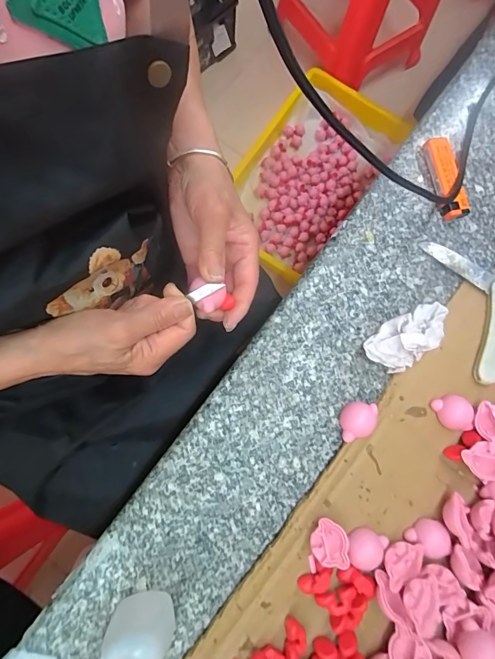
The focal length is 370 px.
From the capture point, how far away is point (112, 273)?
282mm

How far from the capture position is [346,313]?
1.103 ft

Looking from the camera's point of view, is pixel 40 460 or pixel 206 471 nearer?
pixel 206 471

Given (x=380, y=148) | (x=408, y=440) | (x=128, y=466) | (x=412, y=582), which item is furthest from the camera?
(x=380, y=148)

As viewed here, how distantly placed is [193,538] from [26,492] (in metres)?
0.224

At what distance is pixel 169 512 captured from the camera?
295 mm

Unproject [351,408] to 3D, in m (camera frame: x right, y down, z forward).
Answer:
(0.088, 0.067, 0.312)

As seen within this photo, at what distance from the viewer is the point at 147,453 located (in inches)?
16.04

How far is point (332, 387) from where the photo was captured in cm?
32.2

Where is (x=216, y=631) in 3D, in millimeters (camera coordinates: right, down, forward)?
(-23, 226, 276)

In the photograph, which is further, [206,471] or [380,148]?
[380,148]

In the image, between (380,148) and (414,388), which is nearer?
(414,388)

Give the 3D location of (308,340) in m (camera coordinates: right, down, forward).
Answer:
(0.054, 0.010, 0.329)

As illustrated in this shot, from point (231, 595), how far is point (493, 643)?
0.190m

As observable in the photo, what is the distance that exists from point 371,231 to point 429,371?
0.458 feet

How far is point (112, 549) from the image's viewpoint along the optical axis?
288 millimetres

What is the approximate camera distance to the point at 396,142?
115.4 centimetres

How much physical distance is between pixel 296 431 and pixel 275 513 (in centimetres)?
6.8

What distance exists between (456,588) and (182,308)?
29.6cm

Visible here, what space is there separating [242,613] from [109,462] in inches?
7.97

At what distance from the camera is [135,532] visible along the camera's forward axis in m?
0.291

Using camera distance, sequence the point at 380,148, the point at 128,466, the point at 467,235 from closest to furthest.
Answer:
1. the point at 467,235
2. the point at 128,466
3. the point at 380,148

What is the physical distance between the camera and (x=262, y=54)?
1.233 m
